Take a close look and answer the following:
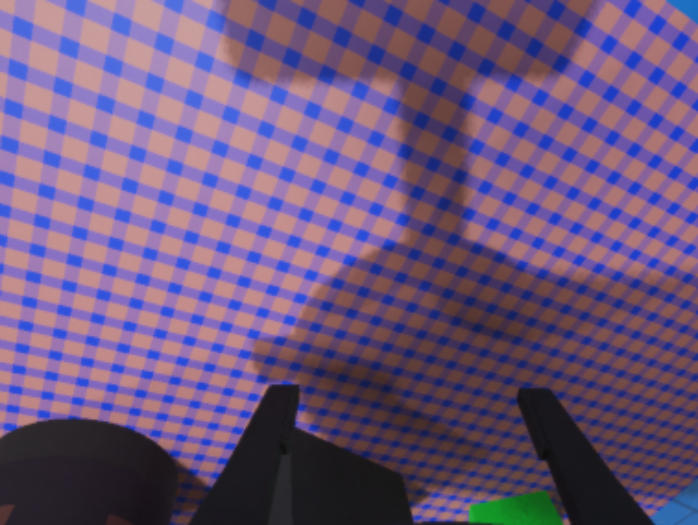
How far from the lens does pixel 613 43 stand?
4.53 inches

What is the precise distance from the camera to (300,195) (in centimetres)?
12.4

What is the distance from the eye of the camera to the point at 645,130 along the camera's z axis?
128mm

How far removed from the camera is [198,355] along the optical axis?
0.147 metres

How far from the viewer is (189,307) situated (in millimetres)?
137

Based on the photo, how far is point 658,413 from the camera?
19.4 centimetres

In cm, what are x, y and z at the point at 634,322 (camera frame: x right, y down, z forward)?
(10.4, 2.2, 16.5)

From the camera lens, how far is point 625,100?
0.123 meters

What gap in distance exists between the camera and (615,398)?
18.5 centimetres

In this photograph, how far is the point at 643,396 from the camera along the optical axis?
18.7 centimetres
